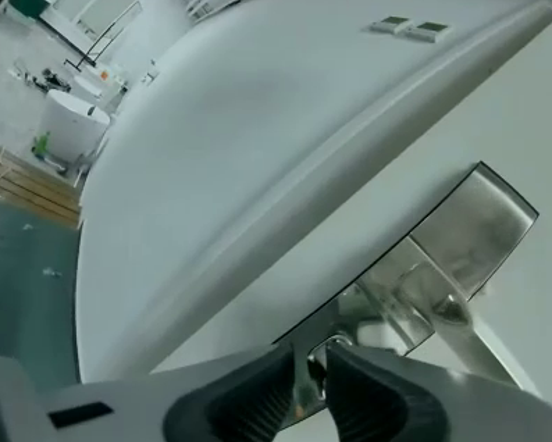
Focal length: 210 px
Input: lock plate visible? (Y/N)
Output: Y
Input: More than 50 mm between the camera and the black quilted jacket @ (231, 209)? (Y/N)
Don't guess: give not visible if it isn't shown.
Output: not visible
